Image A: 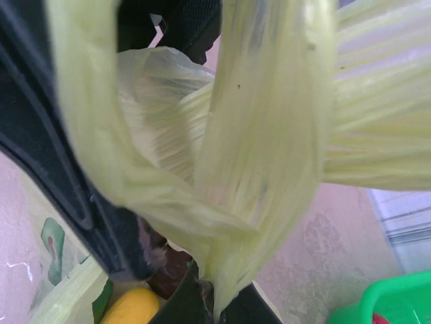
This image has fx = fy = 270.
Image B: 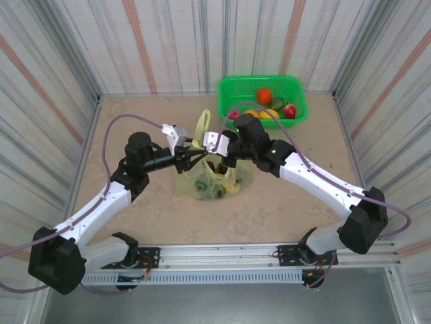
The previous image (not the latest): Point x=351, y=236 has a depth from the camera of 18.3 in.
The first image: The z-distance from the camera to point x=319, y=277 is 15.8 in.
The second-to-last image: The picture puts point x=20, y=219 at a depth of 11.1 in.
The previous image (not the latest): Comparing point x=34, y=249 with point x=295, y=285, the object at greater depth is point x=295, y=285.
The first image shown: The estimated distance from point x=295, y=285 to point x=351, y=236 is 6.3 in.
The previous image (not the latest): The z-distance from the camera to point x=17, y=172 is 11.8 in.
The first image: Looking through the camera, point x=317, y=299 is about 15.1 in away.
